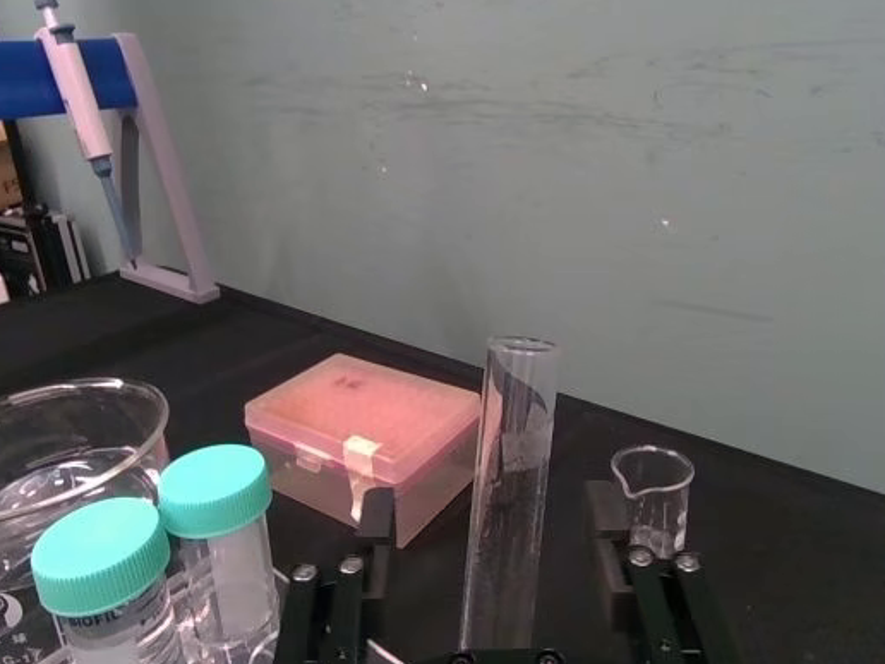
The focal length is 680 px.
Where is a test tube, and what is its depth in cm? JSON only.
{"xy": [518, 381], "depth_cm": 15.9}
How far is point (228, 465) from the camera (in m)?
0.223
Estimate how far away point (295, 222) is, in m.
1.111
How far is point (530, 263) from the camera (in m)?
0.835
